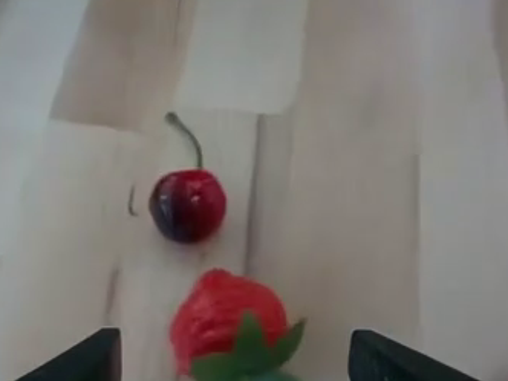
After going 20 mm forward, am I still short of the small strawberry @ [234, 340]?
no
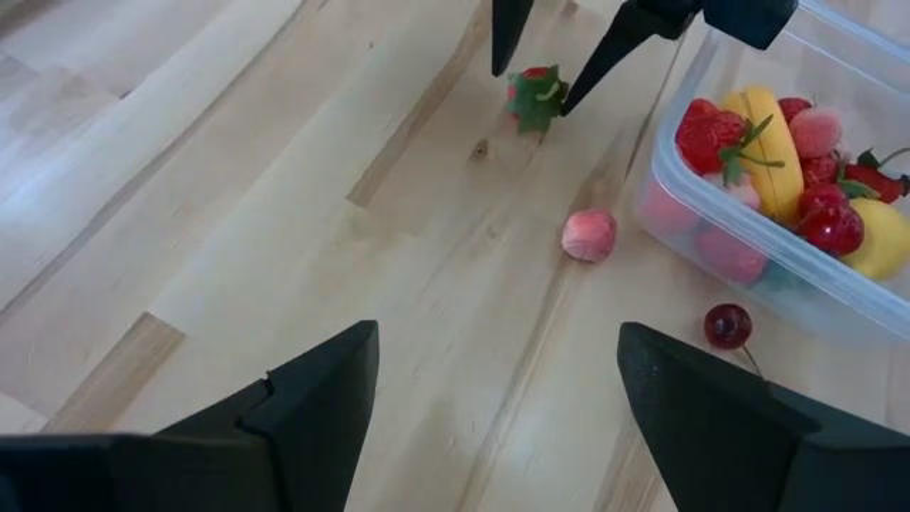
After going 200 mm forward, am I still short of the red berry @ [728, 322]?
no
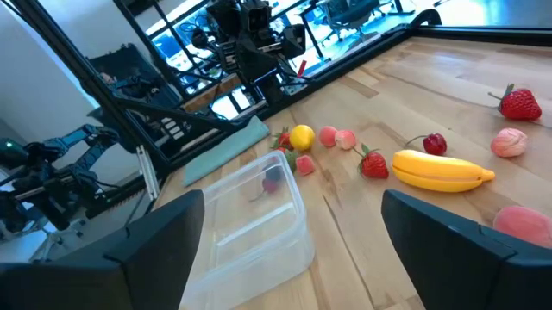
After going 100 mm forward, am I still short of the strawberry @ [518, 108]?
yes
